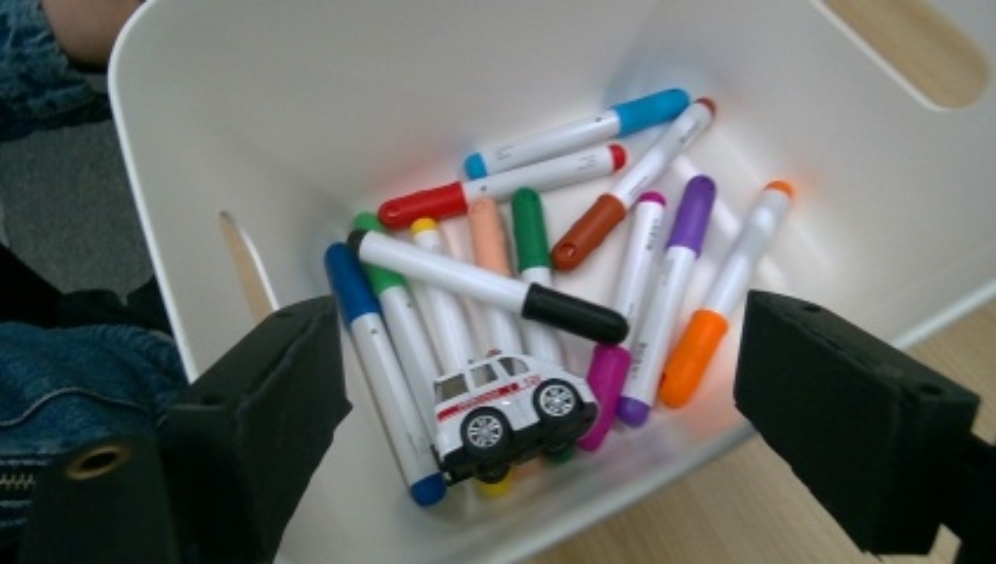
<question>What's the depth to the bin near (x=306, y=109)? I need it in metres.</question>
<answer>0.204 metres</answer>
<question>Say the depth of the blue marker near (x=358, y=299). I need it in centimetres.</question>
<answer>23.2 centimetres</answer>
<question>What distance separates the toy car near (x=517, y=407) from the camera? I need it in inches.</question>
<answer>7.4 inches</answer>
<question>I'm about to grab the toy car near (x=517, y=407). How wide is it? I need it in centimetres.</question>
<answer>5.8 centimetres</answer>
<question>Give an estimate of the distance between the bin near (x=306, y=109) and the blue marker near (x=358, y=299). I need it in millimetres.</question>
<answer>83 millimetres</answer>
